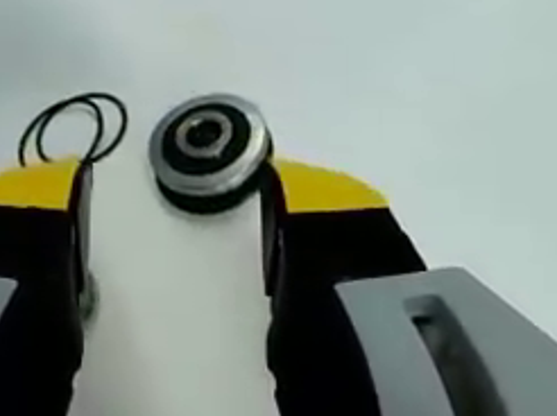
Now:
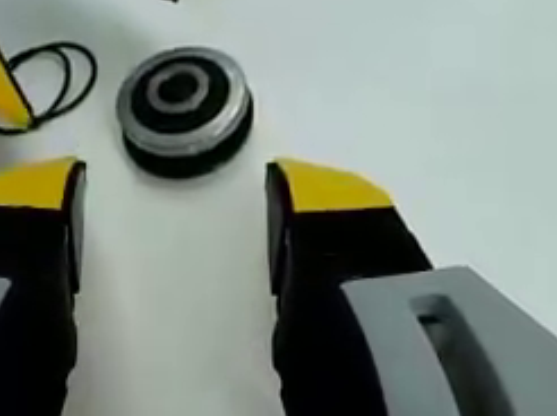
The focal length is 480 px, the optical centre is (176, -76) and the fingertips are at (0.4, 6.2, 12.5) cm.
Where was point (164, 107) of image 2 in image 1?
[192, 151]
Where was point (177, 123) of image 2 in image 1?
[205, 165]
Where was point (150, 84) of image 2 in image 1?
[178, 131]
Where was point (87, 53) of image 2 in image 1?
[116, 102]
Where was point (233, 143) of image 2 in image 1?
[255, 181]
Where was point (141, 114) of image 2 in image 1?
[171, 158]
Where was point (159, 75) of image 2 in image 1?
[187, 122]
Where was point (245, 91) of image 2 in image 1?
[265, 133]
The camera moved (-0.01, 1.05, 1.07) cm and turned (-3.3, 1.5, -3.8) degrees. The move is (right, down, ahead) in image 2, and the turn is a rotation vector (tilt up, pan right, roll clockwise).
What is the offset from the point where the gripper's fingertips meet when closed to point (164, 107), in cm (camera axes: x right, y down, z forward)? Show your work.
Match in image 1: (192, 151)
Lens distortion: too large to triangulate
Estimated depth ≈ 13.5 cm
Right of the camera ≈ -0.4 cm
Down from the camera ≈ 5.4 cm
From the fingertips = (right, down, depth) - fingertips = (-0.4, 5.4, 13.5) - (0.4, 6.2, 12.5) = (-0.8, -0.8, 1.0) cm
If I closed now, would that point be between the fingertips? maybe
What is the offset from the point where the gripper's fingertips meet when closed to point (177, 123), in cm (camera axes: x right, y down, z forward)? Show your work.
Match in image 1: (205, 165)
Lens distortion: too large to triangulate
Estimated depth ≈ 13.1 cm
Right of the camera ≈ 0.0 cm
Down from the camera ≈ 5.8 cm
From the fingertips = (right, down, depth) - fingertips = (0.0, 5.8, 13.1) - (0.4, 6.2, 12.5) = (-0.4, -0.4, 0.6) cm
If I closed now, would that point be between the fingertips? maybe
